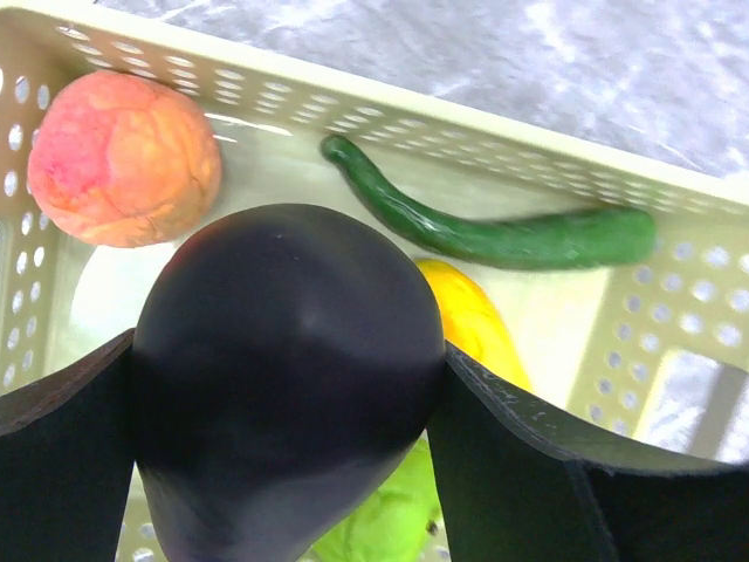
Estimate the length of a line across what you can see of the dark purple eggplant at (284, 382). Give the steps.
Actual span: about 7.2 cm
Edge pixels: (132, 382), (442, 382)
Apparent span = 442 - 132 = 310 px
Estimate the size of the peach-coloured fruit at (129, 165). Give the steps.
Actual span: about 5.8 cm
Edge pixels: (40, 131), (215, 198)
Apparent span = sqrt((215 - 40)^2 + (198 - 131)^2) = 187 px
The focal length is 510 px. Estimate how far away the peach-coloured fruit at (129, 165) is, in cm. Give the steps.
Depth = focal length * actual span / apparent span = 510 * 5.8 / 187 = 15.8 cm
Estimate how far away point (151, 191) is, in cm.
16.0
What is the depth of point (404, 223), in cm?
21.8
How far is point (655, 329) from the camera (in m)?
0.232
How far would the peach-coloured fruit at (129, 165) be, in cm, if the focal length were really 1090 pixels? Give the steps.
Depth = focal length * actual span / apparent span = 1090 * 5.8 / 187 = 33.8 cm
